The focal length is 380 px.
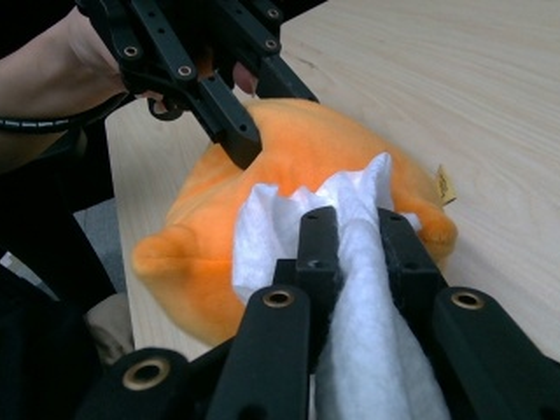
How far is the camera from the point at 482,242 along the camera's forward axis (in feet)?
0.68

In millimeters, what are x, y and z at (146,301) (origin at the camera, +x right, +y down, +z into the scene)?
(-93, 64, 275)

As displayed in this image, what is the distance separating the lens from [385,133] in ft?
1.02

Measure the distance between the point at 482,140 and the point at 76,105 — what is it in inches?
12.01

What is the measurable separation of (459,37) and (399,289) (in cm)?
40.2

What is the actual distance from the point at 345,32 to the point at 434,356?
1.675 feet

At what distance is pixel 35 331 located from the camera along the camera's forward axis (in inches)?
13.48

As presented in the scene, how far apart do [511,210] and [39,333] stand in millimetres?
383

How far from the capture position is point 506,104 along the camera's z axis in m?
0.28

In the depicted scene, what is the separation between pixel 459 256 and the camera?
8.11 inches

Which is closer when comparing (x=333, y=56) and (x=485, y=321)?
(x=485, y=321)

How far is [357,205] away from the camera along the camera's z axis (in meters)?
0.11

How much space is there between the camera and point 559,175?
218 mm

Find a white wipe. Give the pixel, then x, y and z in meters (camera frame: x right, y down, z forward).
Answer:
(363, 289), at (0.017, 0.016, 0.074)

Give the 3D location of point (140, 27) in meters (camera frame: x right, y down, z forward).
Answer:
(-0.062, -0.082, 0.176)

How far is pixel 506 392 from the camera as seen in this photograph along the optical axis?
0.149ft

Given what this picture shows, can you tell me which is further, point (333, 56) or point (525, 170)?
point (333, 56)

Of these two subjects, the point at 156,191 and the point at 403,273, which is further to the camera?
the point at 156,191
